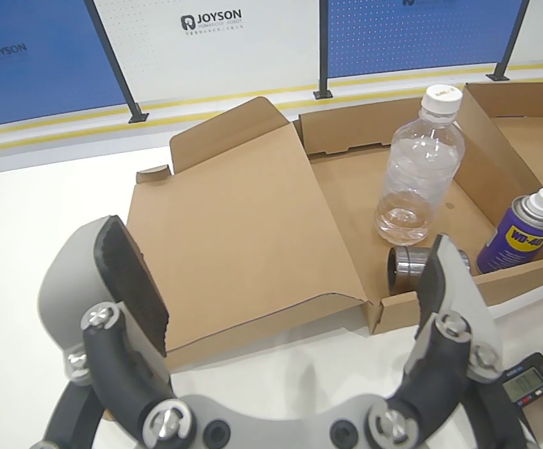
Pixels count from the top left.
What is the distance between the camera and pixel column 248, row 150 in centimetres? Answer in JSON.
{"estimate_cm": 44.8}

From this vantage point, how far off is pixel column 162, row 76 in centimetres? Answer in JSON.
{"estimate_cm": 215.8}

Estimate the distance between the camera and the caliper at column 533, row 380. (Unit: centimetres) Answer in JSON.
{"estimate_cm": 24.4}

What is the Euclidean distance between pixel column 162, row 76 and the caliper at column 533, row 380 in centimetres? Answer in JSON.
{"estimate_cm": 247.7}

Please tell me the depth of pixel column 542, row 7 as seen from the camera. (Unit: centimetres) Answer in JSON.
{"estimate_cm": 188.1}

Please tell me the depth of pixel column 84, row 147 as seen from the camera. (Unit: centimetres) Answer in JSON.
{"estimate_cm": 212.7}

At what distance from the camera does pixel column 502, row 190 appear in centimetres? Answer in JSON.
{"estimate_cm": 34.7}

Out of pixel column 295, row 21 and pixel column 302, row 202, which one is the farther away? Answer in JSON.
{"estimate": "pixel column 295, row 21"}

